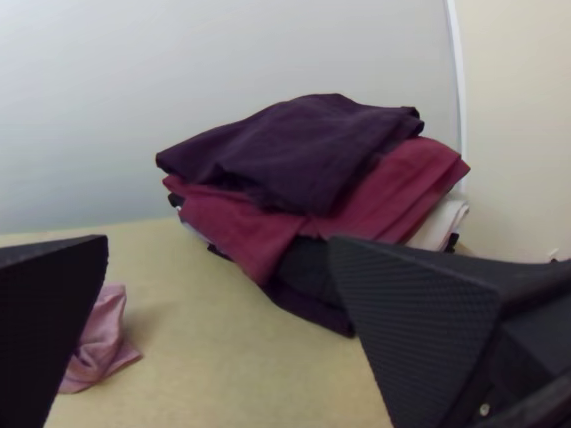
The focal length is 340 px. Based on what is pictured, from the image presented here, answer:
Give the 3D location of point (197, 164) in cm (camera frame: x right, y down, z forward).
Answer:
(-10.2, -5.7, 38.6)

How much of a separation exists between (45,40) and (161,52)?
23.4cm

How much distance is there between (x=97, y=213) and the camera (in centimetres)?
59.1

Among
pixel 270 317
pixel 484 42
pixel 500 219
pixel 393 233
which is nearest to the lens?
pixel 393 233

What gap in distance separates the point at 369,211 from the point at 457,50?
0.60 metres

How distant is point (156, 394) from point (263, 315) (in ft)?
0.40

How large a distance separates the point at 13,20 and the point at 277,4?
0.52 metres

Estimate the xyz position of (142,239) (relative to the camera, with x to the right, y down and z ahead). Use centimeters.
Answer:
(-20.9, 4.2, 47.8)

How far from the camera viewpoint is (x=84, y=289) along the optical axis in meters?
0.08

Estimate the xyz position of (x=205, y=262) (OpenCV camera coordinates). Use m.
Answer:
(-0.095, 0.060, 0.407)

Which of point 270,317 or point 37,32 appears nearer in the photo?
point 270,317

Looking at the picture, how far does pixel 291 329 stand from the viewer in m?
0.29

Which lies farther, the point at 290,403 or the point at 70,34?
the point at 70,34

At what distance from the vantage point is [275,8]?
532mm

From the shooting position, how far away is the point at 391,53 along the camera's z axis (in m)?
0.61

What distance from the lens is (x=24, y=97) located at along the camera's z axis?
1.578 ft

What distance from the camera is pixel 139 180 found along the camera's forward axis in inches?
23.16

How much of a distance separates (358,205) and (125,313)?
9.75 inches

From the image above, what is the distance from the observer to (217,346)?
274 mm

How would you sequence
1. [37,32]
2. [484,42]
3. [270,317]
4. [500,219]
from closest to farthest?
[270,317] < [37,32] < [484,42] < [500,219]

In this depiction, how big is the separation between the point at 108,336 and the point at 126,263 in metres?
0.17

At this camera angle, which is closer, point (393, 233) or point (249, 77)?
point (393, 233)

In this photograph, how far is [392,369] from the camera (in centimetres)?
7.7
